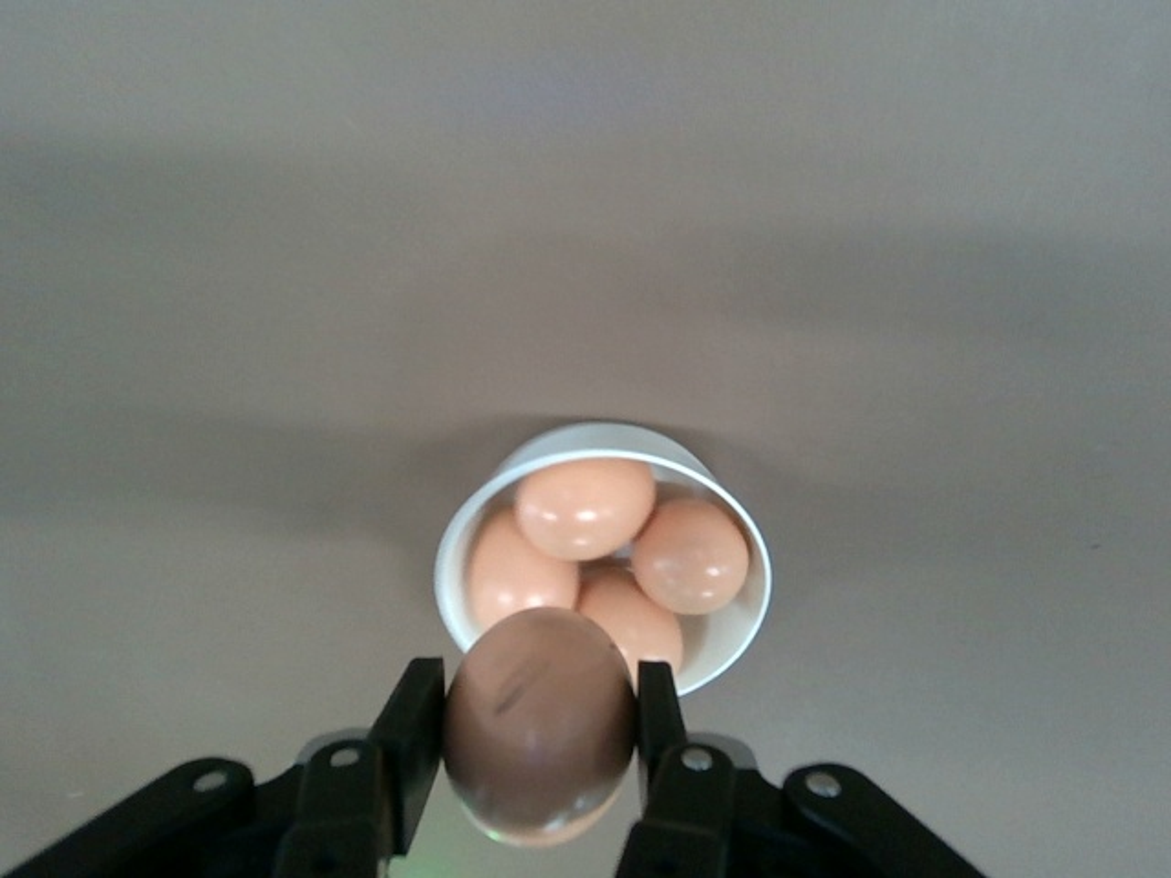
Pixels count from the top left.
The camera depth at the brown egg at (579, 507) is 9 in.
A grasp on the brown egg at (579, 507) requires a jaw opening of about 2 in.
